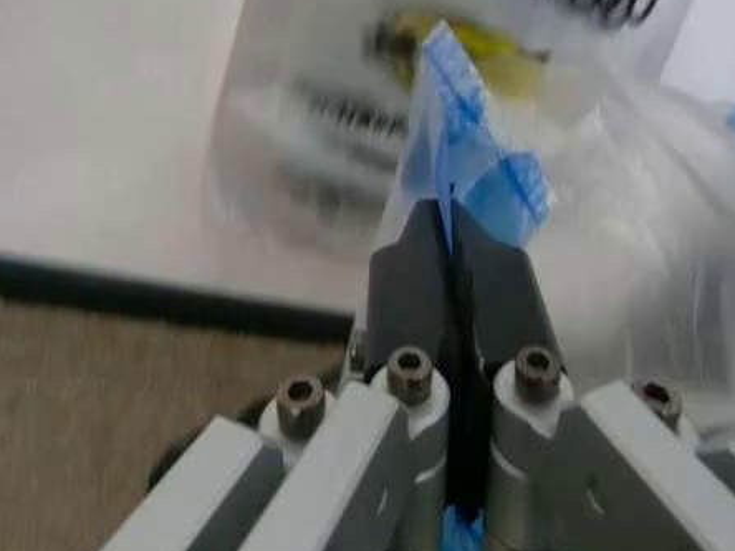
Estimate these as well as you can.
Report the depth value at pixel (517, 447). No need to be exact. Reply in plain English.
Roughly 9 cm.
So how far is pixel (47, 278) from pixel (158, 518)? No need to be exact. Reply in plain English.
They're about 58 cm apart.
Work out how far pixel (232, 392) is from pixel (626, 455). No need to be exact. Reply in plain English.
I get 61 cm.
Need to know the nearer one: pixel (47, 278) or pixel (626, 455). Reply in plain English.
The nearer one is pixel (626, 455).
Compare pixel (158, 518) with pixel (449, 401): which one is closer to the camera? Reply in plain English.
Pixel (158, 518) is nearer the lens.
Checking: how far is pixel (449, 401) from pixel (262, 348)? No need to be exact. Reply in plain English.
Roughly 61 cm in a straight line.
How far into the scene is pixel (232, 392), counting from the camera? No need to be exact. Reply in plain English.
Close to 64 cm.
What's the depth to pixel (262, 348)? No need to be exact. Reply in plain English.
It's 68 cm away.
